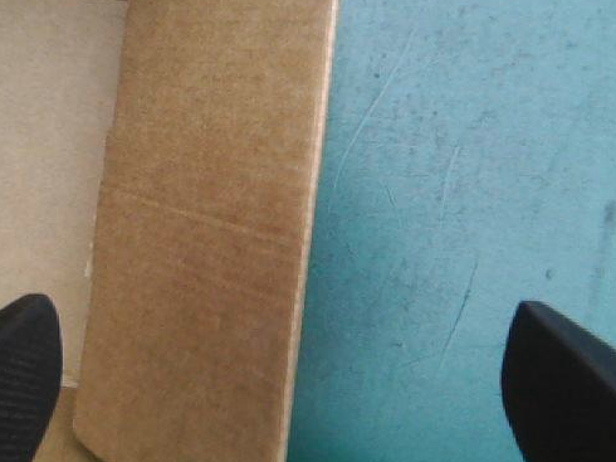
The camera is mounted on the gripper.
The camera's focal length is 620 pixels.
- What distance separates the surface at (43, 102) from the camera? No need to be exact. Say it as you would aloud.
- Twenty-seven centimetres
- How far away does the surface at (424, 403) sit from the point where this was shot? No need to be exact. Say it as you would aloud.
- Twenty-eight centimetres
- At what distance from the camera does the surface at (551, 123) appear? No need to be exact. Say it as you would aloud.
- Twenty-eight centimetres
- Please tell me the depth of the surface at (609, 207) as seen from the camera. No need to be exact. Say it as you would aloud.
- Twenty-eight centimetres
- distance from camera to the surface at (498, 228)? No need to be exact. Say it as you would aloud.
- Twenty-eight centimetres
